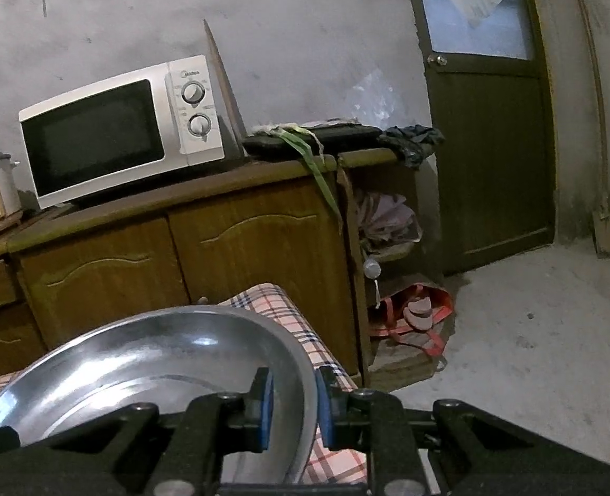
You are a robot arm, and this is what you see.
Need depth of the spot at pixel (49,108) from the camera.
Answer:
Depth: 71.1 cm.
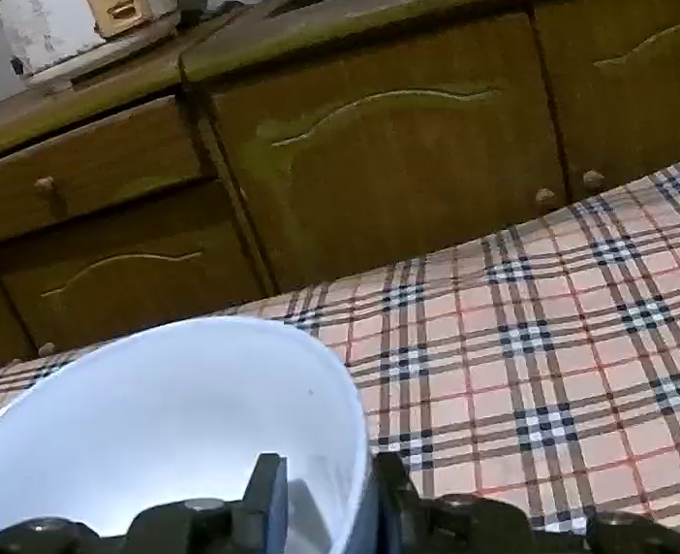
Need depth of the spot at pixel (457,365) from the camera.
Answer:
Depth: 57.0 cm.
